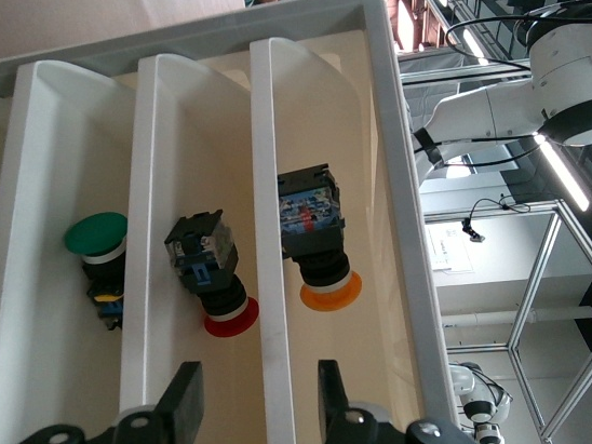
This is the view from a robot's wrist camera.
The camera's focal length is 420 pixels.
**Question:** Any idea how far the green button at pixel <97, 250> is from the red button at pixel <214, 274>?
**Answer:** 7.0 cm

**Question:** Looking at this photo, what's the depth of the green button at pixel <97, 250>?
**Answer:** 24.2 cm

**Question:** How far from the camera would you say the red button at pixel <214, 274> is?
**Answer:** 24.5 cm

**Question:** Let me know the depth of the surface at <45, 109>.
**Answer:** 23.8 cm

**Question:** Looking at this photo, what's the depth of the surface at <588, 26>?
**Answer:** 54.7 cm

**Question:** Give me the range from the camera to the surface at <76, 249>.
**Answer:** 24.2 cm

**Question:** Would you say the surface at <173, 165> sits under 20 cm away from the camera? True or false?
**Answer:** False

